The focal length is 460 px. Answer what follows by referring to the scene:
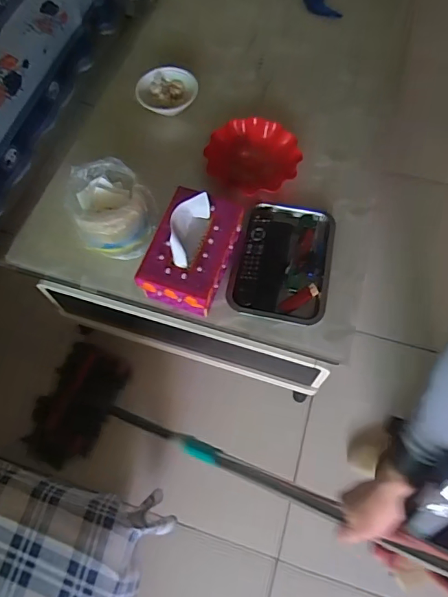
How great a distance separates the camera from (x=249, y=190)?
95.3 cm

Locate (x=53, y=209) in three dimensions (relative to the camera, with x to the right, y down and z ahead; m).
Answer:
(-0.369, -0.196, 0.982)

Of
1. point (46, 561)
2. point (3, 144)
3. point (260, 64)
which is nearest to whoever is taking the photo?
point (46, 561)

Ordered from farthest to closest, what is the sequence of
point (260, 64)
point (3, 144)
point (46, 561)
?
point (3, 144) → point (260, 64) → point (46, 561)

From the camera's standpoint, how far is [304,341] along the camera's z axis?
86.9cm

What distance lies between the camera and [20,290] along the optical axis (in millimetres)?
1363

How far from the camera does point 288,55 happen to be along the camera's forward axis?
1.172 m

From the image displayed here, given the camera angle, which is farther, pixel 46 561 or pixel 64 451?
pixel 64 451

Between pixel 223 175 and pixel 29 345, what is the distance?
775 millimetres

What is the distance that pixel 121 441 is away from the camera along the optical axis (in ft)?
4.246

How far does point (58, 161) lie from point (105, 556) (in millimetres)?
1241

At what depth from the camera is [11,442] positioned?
1.300 m

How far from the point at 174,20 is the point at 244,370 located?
4.283ft

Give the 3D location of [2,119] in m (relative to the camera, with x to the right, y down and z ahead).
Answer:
(-0.640, -0.518, 1.283)

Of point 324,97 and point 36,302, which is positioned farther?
point 36,302

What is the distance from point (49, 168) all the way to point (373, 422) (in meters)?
1.288

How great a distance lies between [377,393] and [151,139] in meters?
0.880

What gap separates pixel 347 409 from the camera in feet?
4.102

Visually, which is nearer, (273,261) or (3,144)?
(273,261)

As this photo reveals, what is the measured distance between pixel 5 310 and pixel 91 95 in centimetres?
87.6

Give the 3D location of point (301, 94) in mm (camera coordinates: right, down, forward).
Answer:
(218, -571, 1222)

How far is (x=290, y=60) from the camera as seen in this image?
1179 millimetres

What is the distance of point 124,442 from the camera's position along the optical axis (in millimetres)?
1295
